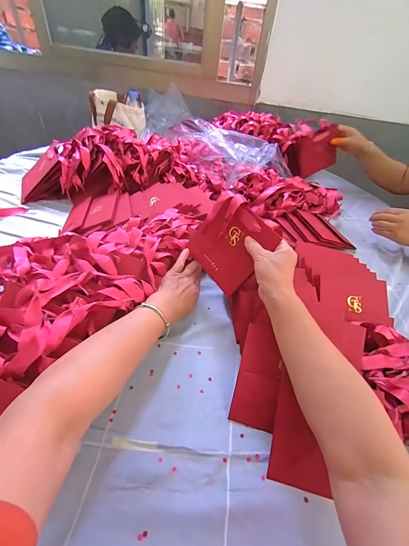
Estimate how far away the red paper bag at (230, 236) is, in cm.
45.6
